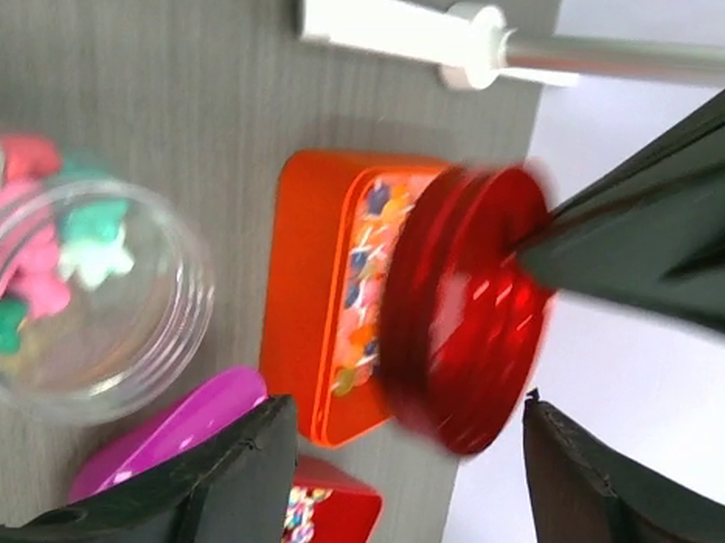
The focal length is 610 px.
Input: how much left or right till im lined up with the purple scoop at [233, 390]
[metres] Return JSON. Positive means left.
Output: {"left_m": 0.095}
Input: how far to the red lid at [464, 315] from the fingertips
[metres] Return JSON.
Output: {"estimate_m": 0.030}
Input: How far is the fingertip position from the orange tin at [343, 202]? [metres] Return JSON.
Output: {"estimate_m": 0.210}
Input: How far forward along the tool axis does the jar sit relative to the gripper's fingertips? [metres] Return JSON.
Output: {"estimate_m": 0.054}
Input: Gripper aimed at the jar, within 0.05 m? Return JSON.
Output: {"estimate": false}
Input: Robot, how far forward along the tool axis is the purple scoop from your fingertips? [metres] Return JSON.
Output: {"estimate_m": 0.099}
